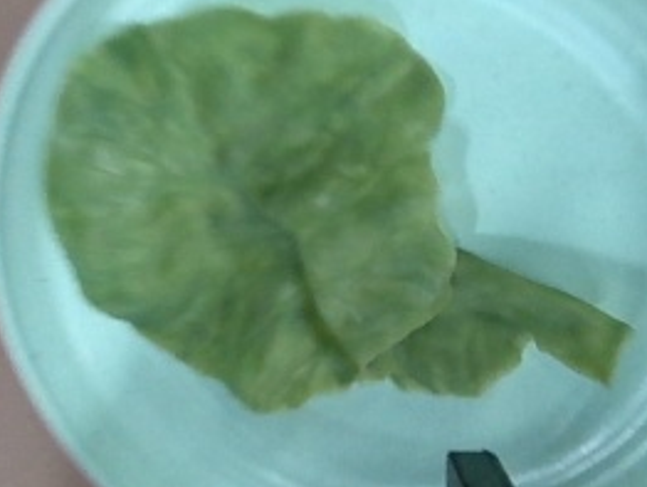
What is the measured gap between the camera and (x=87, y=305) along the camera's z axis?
0.26 meters

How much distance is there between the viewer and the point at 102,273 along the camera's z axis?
0.820 ft

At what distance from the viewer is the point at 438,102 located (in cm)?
21.7

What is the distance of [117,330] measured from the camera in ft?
0.86

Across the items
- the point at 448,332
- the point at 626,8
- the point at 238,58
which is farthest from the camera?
the point at 448,332

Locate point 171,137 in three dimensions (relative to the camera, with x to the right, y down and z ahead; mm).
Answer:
(-37, -26, 228)

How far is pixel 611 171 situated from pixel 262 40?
8.2 centimetres

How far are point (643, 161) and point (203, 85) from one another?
3.88 inches

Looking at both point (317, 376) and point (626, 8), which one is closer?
point (626, 8)

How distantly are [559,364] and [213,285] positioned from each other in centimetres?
8.6

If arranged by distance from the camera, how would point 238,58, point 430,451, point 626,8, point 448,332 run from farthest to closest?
point 430,451, point 448,332, point 238,58, point 626,8

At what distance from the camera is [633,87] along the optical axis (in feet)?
0.67

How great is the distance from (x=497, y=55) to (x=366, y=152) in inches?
1.45

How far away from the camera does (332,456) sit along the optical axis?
0.884 ft

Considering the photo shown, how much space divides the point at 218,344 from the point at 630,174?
0.11 metres

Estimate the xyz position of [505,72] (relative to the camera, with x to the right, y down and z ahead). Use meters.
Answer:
(0.039, -0.038, 0.211)

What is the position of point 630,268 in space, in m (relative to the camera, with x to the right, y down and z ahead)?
(0.068, 0.005, 0.222)

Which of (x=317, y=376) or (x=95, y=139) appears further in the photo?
(x=317, y=376)

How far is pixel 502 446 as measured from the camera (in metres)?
0.25

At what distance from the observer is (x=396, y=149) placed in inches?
8.74

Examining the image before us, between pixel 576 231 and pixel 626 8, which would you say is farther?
pixel 576 231

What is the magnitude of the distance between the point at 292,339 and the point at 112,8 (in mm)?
95

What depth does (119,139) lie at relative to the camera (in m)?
0.23
